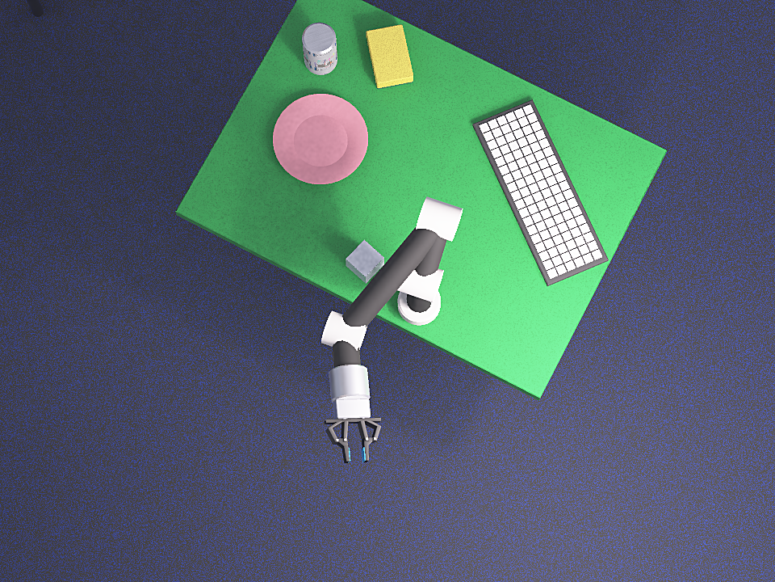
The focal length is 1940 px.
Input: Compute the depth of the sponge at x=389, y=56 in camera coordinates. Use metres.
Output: 3.84
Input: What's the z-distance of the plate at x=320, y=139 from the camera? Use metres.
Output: 3.83
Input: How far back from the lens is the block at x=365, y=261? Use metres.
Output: 3.72
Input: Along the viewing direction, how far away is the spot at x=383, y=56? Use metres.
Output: 3.84
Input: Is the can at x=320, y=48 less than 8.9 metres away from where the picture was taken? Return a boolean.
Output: True
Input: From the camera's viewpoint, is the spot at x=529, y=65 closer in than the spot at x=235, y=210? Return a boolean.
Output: False
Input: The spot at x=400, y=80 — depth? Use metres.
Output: 3.83
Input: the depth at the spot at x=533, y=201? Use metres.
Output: 3.79
